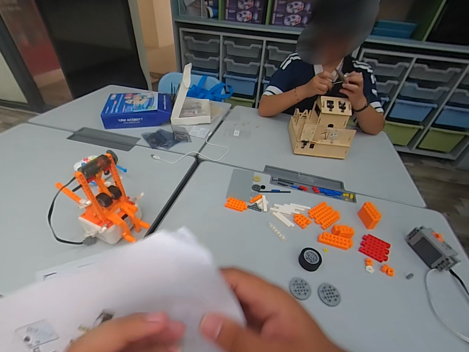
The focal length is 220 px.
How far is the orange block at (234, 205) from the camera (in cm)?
57.4
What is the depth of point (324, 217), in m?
0.557
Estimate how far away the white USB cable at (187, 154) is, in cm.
73.1
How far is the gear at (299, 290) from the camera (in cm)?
42.4
